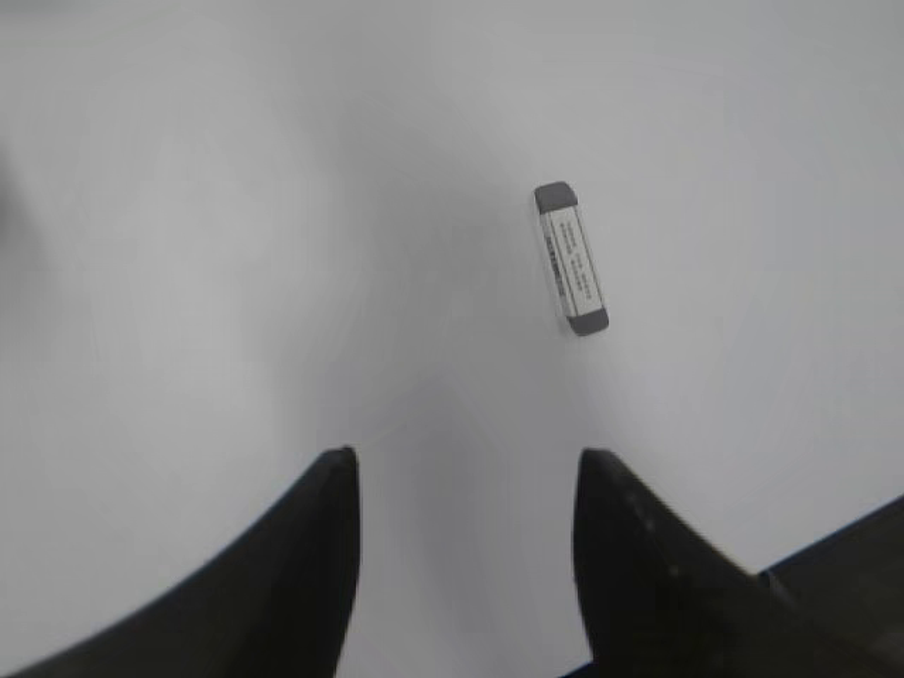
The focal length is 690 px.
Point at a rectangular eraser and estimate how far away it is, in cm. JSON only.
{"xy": [557, 201], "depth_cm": 29.3}
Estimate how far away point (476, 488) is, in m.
0.300
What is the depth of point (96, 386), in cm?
27.3
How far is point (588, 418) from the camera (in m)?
0.307
